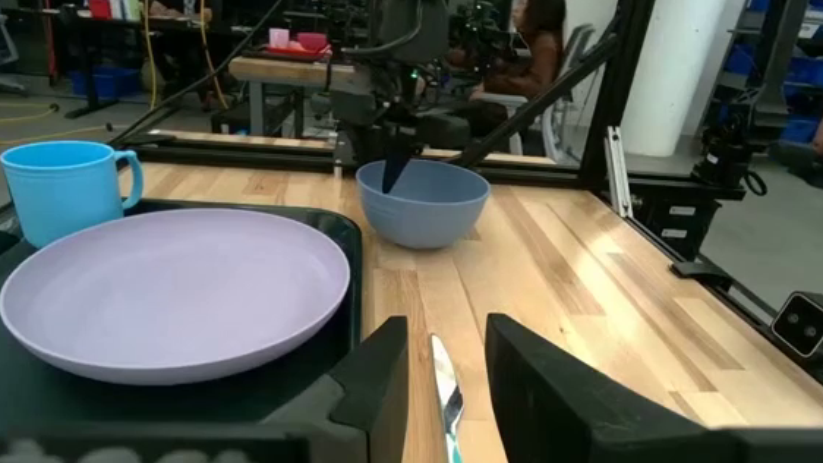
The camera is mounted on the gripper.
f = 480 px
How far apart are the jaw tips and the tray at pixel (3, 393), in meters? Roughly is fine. 0.32 meters
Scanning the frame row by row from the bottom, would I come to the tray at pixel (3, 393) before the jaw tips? yes
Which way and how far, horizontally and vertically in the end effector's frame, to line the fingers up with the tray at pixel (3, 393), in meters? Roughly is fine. 0.26 meters left, 0.13 meters down
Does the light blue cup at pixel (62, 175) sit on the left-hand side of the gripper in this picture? yes
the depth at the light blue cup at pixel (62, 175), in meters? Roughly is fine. 0.40 meters
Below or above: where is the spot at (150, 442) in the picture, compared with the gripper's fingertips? below
